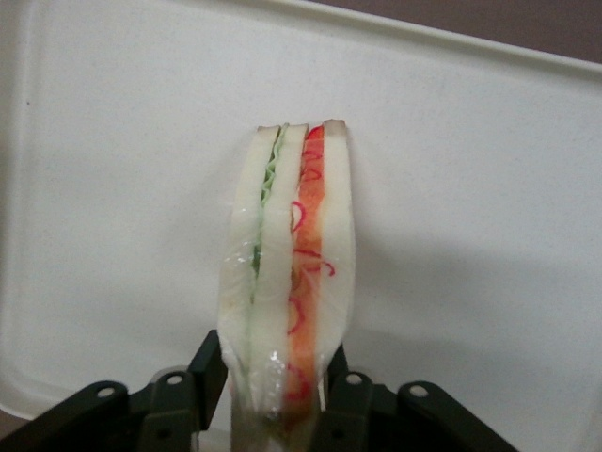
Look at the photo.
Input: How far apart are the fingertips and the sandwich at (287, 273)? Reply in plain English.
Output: The distance separating the sandwich at (287, 273) from the fingertips is 5.1 cm.
